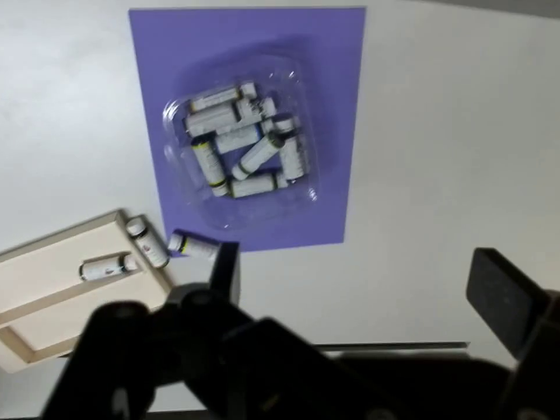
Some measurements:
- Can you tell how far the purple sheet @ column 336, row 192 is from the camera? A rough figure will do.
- 60 centimeters.
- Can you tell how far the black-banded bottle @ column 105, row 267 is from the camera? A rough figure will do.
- 58 centimeters.
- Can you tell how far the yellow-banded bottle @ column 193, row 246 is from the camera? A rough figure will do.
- 59 centimeters.
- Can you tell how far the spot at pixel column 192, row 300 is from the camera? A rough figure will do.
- 11 centimeters.
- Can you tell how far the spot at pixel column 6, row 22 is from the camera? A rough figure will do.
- 43 centimeters.
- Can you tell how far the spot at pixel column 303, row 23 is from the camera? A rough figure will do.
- 48 centimeters.
